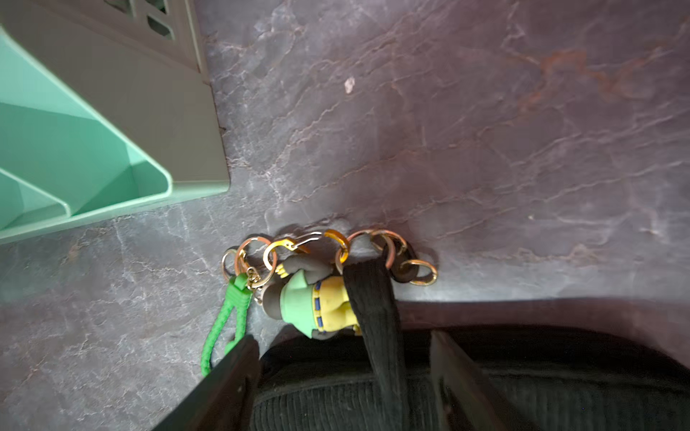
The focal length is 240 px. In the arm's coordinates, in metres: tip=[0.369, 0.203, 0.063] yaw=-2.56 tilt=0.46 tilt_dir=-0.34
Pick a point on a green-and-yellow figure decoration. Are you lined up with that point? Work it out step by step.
Green-and-yellow figure decoration: pixel (317, 301)
Spot straight below the gripper: (354, 322)
Error right in the image: about -0.023 m
Error up in the image: about 0.002 m
Image right, in the arm's axes = (cos(yaw), sin(yaw)) = (cos(-2.56), sin(-2.56)) = (-0.836, -0.549)
Image up, in the arm's axes = (-sin(yaw), cos(yaw)) = (0.549, -0.836)
Move = error right * image right + error up * image up = -0.023 * (-0.836, -0.549) + 0.002 * (0.549, -0.836) = (0.020, 0.011) m
Target = tip + move = (0.369, 0.203) + (0.020, 0.011) = (0.389, 0.214) m
Distance to move = sqrt(0.020^2 + 0.011^2) = 0.023 m
Lined up (within 0.02 m)? 0.023 >= 0.02, so no
